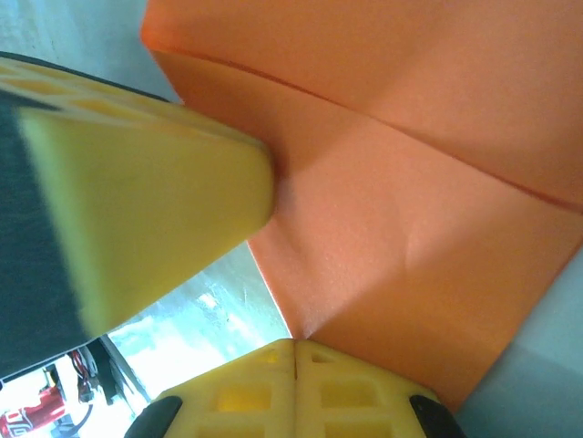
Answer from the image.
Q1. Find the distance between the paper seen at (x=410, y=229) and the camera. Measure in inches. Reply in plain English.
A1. Estimated at 2.4 in.

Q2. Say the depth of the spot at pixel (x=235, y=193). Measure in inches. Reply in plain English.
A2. The camera is 2.5 in from the spot at pixel (x=235, y=193).

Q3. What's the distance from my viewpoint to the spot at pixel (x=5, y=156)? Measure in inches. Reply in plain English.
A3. 1.8 in or so.

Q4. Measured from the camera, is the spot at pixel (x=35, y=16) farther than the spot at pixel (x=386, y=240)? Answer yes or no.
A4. Yes.

